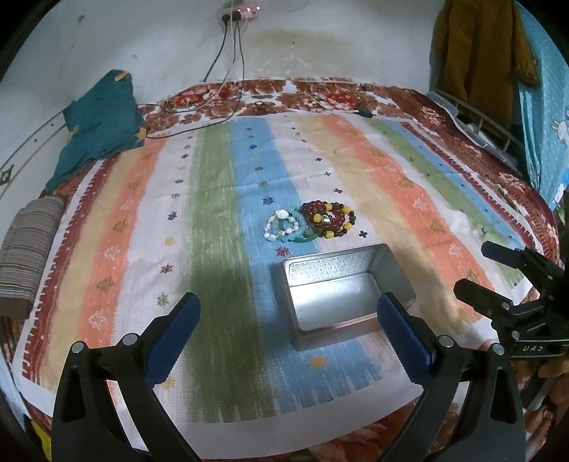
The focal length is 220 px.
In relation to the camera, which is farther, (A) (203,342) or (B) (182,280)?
(B) (182,280)

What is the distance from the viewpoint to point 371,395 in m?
0.176

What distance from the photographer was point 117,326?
221 mm

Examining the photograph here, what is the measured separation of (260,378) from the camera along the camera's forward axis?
8.05 inches

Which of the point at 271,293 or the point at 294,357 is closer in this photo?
the point at 294,357

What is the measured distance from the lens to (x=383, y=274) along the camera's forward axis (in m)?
0.274

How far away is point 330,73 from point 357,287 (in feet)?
3.533

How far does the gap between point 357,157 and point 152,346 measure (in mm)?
573

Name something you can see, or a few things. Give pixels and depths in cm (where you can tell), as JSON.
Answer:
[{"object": "striped cloth", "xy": [213, 213], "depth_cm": 37.9}, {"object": "beaded bracelets", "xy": [309, 222]}, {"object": "empty metal tin", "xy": [347, 290], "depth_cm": 28.9}]

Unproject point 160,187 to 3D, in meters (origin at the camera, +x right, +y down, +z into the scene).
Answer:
(-0.288, -0.106, 0.425)

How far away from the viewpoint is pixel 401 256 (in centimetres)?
32.9

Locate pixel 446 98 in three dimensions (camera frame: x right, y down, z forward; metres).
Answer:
(0.956, -0.825, 0.862)

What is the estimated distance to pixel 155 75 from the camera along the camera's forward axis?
67.3 cm

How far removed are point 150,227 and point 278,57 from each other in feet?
3.113

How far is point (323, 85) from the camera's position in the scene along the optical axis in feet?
2.797

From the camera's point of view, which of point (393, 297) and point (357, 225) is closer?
point (393, 297)

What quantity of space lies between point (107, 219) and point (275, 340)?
432 millimetres

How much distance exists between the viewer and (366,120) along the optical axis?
739 mm
